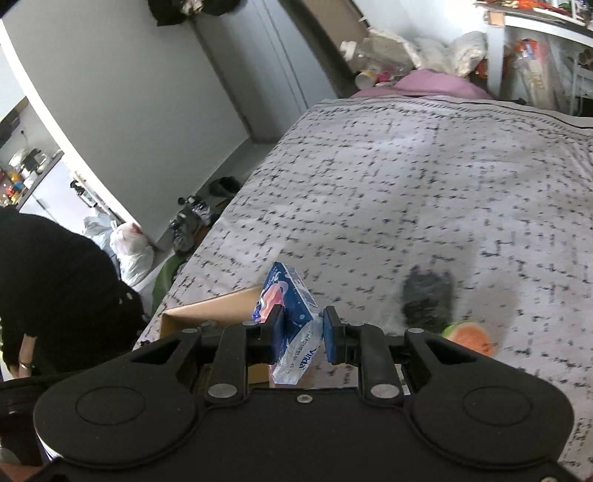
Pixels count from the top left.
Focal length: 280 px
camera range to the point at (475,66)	56 centimetres
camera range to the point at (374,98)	61 centimetres
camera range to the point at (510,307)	23 centimetres
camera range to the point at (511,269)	25 centimetres
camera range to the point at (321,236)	40 centimetres
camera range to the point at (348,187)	45 centimetres
